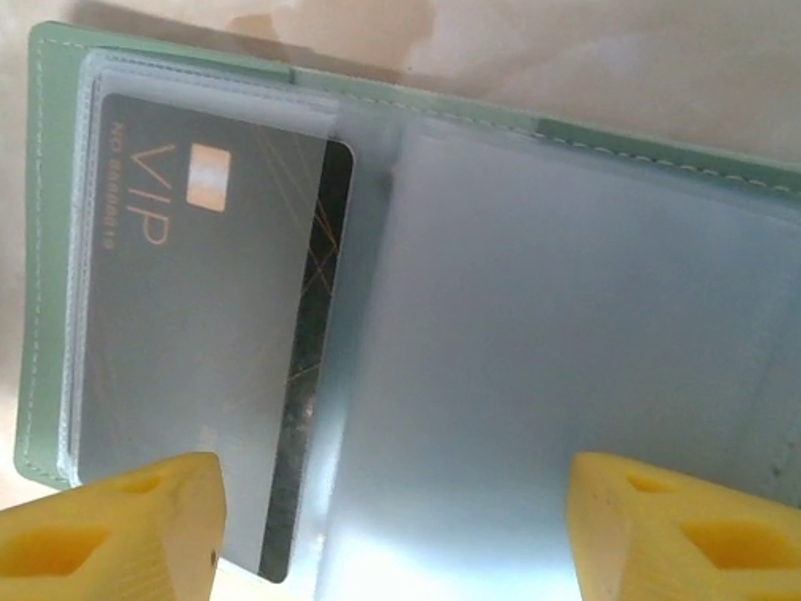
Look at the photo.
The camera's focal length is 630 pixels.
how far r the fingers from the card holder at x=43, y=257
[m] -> 0.092 meters away.
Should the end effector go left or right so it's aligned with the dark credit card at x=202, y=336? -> That's left.
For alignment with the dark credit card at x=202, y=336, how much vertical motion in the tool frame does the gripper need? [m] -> You need 0.006 meters up.
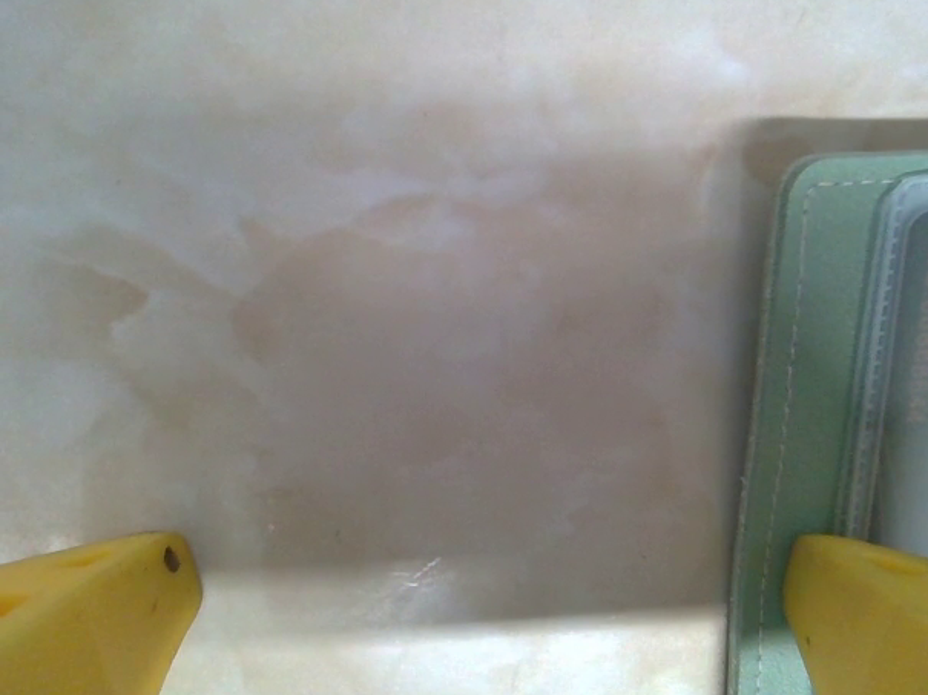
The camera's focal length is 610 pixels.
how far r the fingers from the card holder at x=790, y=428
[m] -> 0.049 meters away.
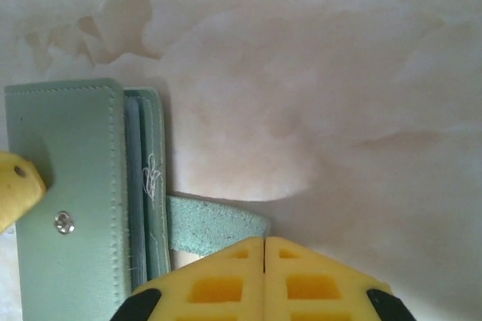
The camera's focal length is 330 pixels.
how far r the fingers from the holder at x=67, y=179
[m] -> 0.079 meters away.
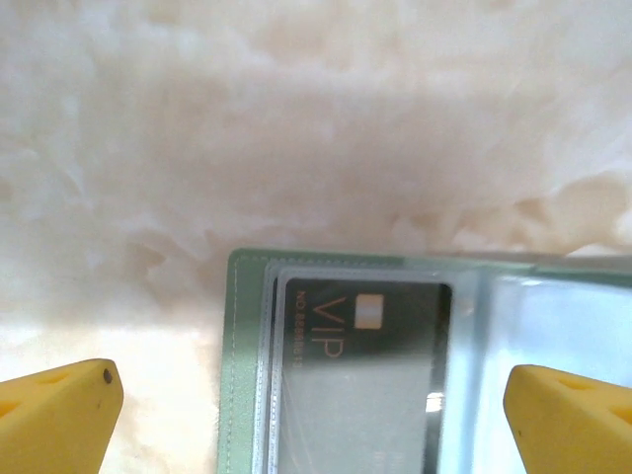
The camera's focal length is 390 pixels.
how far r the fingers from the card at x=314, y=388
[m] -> 0.045 meters away.
